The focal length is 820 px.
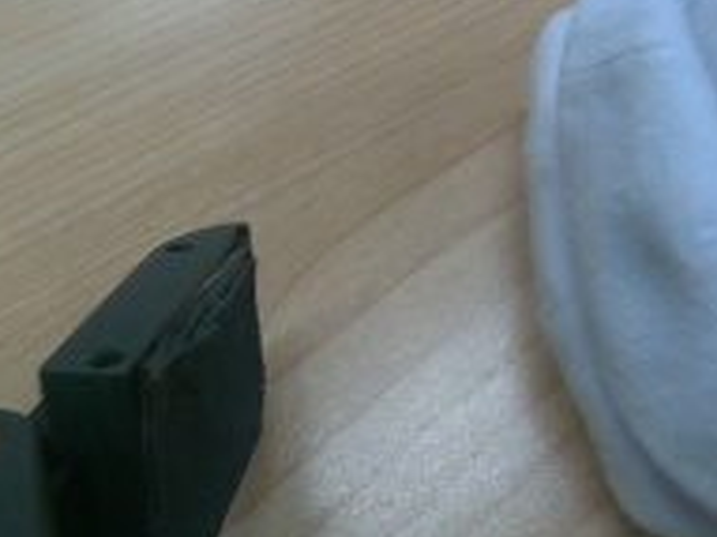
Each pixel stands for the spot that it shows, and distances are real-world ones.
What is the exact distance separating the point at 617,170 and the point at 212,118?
69mm

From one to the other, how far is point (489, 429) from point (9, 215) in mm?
80

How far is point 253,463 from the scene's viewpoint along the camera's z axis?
11.0 centimetres

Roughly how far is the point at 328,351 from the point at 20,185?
0.057 metres

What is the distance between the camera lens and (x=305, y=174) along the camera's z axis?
0.429 feet

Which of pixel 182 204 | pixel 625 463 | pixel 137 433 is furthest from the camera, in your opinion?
pixel 182 204

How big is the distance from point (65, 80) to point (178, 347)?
8.3 centimetres

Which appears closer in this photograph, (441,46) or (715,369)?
(715,369)

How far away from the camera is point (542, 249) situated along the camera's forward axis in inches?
4.45

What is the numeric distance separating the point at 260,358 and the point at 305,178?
3.4 cm

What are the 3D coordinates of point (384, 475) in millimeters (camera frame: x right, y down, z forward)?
(4, 27, 107)

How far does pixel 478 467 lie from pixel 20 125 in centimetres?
9.3

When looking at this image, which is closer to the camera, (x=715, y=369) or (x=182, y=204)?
(x=715, y=369)

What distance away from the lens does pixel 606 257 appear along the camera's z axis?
10.0 centimetres

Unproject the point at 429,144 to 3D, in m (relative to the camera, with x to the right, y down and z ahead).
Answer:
(0.012, -0.020, 0.131)

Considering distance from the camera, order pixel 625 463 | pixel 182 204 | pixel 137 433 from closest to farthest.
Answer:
pixel 137 433, pixel 625 463, pixel 182 204

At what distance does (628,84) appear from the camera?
90 millimetres

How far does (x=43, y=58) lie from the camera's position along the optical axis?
14.7 centimetres

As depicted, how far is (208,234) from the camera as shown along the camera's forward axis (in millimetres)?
97

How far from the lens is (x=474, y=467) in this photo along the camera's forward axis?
0.349ft

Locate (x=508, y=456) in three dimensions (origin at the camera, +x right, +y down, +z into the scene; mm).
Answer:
(20, 25, 106)

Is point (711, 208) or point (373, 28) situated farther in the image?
point (373, 28)

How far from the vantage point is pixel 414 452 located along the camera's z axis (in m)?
0.108
